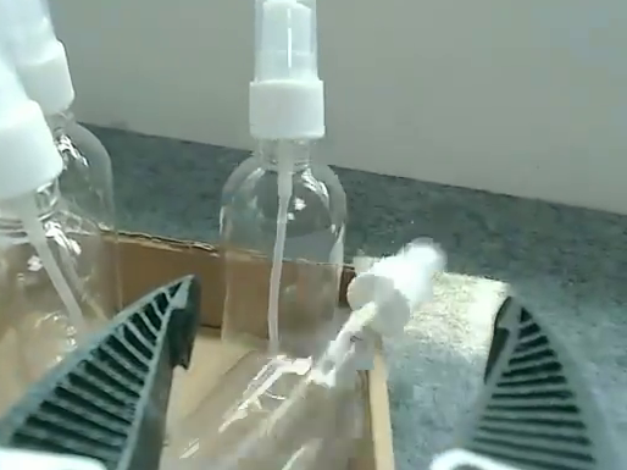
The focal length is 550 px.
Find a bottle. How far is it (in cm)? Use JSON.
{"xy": [282, 220], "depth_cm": 16.0}
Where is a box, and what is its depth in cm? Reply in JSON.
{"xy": [153, 260], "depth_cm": 22.9}
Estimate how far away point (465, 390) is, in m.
0.222
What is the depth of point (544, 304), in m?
0.271
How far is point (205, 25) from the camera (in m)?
0.356
